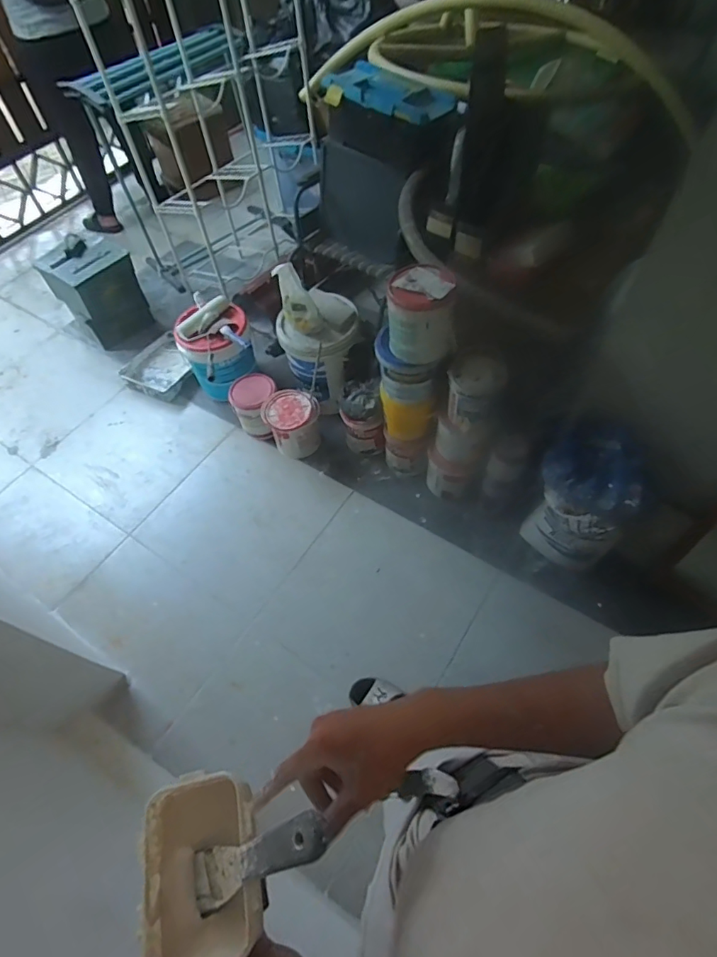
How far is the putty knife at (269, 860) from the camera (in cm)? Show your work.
Edge pixels: (194, 888), (325, 822)
True span parallel to the image plane ≈ 12.3 cm
Apparent span = √((325 - 194)² + (888 - 822)²) = 147 px
Focal length ≈ 500 px
Depth = focal length · true span / apparent span = 500 · 12.3 / 147 = 41.8 cm
